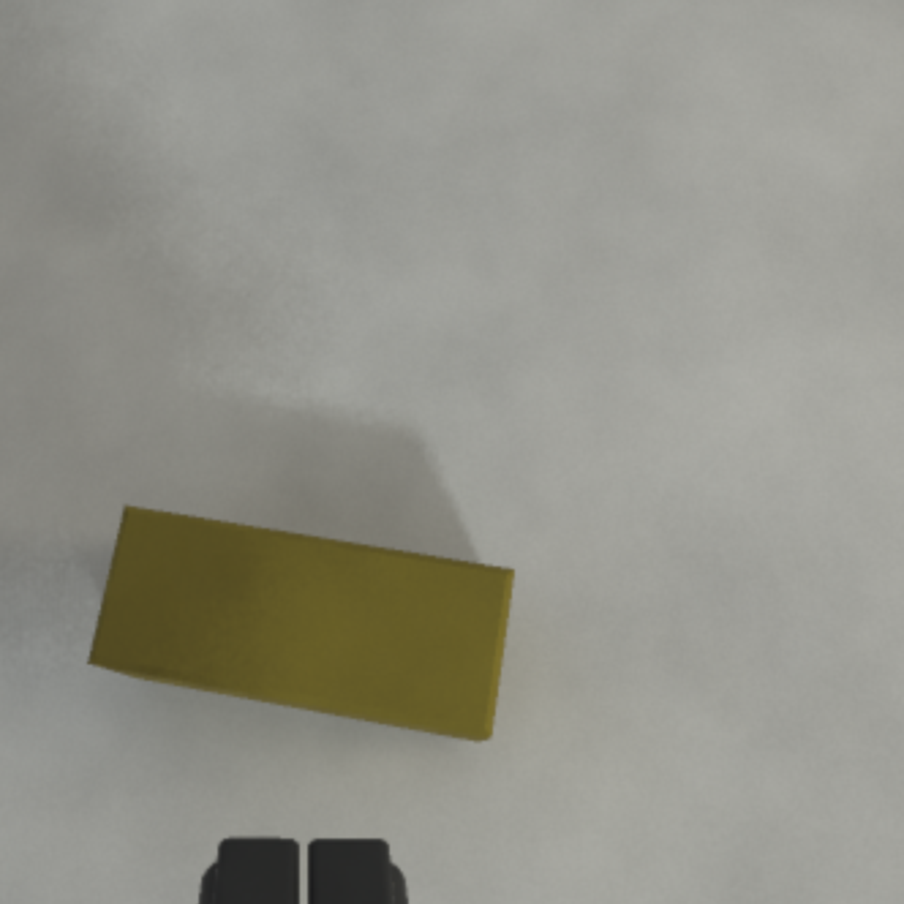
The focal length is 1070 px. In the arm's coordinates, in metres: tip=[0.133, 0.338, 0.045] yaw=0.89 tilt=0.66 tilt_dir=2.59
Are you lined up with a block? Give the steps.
Block: at (306, 622)
Going straight down, the gripper lands at: (345, 837)
Offset right in the image: about -0.005 m
Offset up in the image: about 0.036 m
Image right, in the arm's axes = (cos(yaw), sin(yaw)) = (cos(0.89), sin(0.89)) = (0.629, 0.777)
Image up, in the arm's axes = (-sin(yaw), cos(yaw)) = (-0.777, 0.629)
Move = offset right * image right + offset up * image up = -0.005 * (0.629, 0.777) + 0.036 * (-0.777, 0.629) = (-0.031, 0.019) m
New position = tip + move = (0.133, 0.338) + (-0.031, 0.019) = (0.102, 0.357) m
Length of the move = sqrt((-0.031)^2 + 0.019^2) = 0.036 m
Lined up (within 0.02 m)? 0.036 >= 0.02, so no
